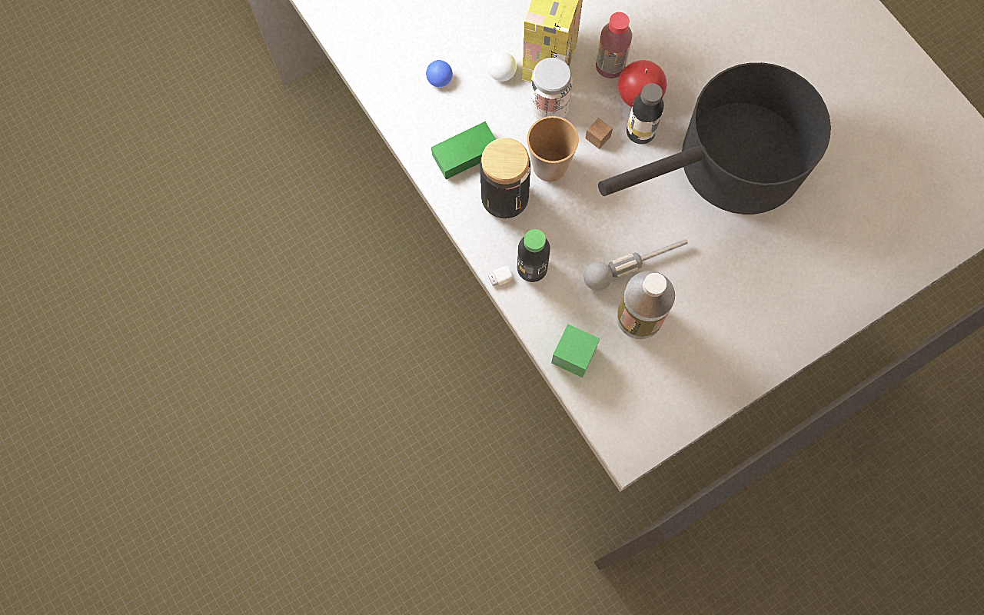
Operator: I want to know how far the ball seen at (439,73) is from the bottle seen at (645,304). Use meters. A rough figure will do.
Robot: Approx. 0.5 m
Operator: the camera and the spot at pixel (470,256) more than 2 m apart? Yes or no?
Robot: No
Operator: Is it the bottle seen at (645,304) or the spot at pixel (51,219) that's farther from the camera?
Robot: The spot at pixel (51,219)
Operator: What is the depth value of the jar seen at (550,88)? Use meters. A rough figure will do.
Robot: Approx. 1.5 m
